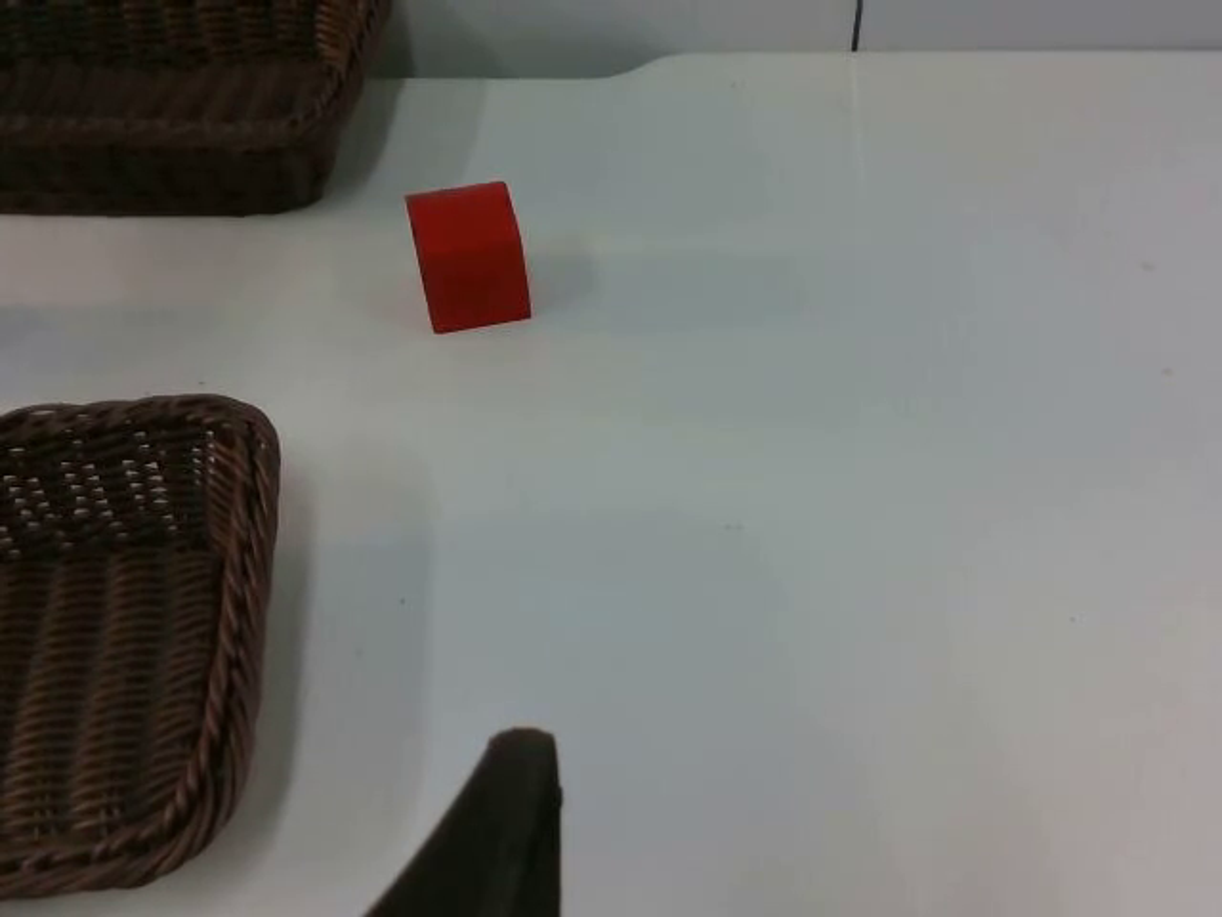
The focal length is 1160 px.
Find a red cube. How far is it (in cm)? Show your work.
Location: (464, 228)
Edge pixels: (457, 187), (482, 326)
Apparent size = √((482 - 457)² + (326 - 187)²) = 141 px
Actual size ≈ 6.6 cm
Depth = focal length × actual size / apparent size = 1160 × 6.6 / 141 = 54.3 cm
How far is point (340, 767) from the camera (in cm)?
42.0
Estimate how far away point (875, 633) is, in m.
0.446
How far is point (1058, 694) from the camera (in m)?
0.426
